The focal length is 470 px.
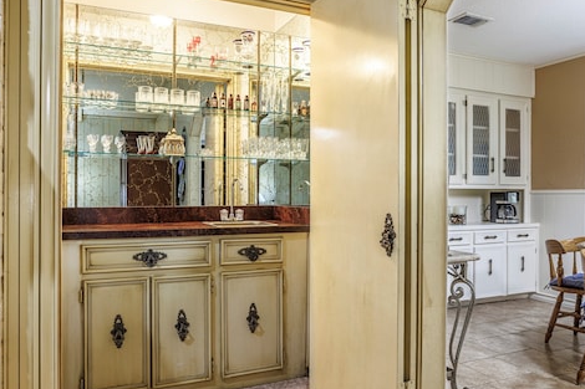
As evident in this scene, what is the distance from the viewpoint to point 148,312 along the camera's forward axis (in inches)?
97.5

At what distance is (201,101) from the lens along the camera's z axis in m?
3.43

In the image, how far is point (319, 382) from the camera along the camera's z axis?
2420 mm

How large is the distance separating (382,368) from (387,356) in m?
0.07

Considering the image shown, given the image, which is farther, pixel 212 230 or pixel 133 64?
pixel 133 64

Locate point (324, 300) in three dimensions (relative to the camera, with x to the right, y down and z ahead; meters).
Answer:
(0.16, 0.55, 2.43)

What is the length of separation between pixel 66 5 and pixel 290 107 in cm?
167

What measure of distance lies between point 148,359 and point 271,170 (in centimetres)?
174

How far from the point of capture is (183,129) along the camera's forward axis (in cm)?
343

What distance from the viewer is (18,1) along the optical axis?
194cm

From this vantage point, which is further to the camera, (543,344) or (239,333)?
(543,344)

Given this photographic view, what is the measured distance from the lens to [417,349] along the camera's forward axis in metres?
2.02

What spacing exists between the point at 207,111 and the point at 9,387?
211 centimetres

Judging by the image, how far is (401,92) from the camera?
75.6 inches

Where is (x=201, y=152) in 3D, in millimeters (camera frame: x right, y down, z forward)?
(-689, -319, 3508)

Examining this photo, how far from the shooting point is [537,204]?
5738 mm

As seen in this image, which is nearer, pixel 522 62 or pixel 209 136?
pixel 209 136

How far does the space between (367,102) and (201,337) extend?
1.55 m

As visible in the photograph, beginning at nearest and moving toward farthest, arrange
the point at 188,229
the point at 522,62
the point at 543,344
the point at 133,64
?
the point at 188,229 < the point at 133,64 < the point at 543,344 < the point at 522,62

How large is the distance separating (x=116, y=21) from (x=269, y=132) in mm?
1341

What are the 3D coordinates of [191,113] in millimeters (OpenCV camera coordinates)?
(-744, -593, 3413)

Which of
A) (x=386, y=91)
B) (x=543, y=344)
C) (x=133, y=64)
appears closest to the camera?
(x=386, y=91)

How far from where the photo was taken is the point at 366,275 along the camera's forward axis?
210cm
